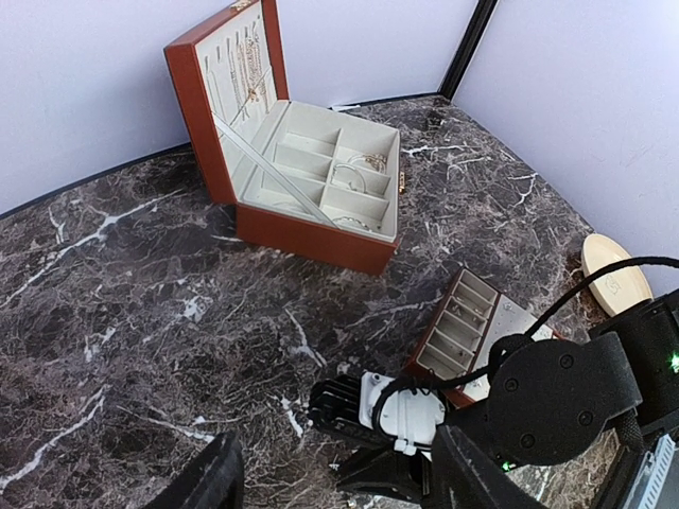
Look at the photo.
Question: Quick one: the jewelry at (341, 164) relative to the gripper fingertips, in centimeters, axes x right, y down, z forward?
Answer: (1.2, -17.5, 38.3)

